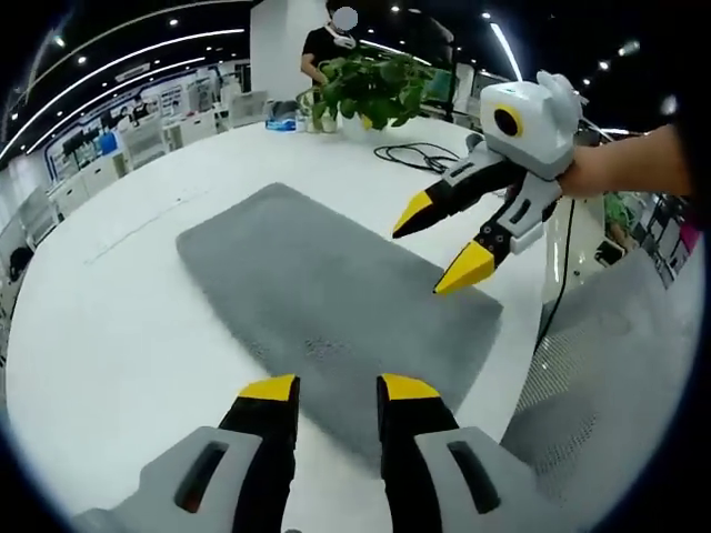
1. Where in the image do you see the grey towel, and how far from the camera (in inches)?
[333, 294], 9.1 inches
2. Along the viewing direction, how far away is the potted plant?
18.7 inches
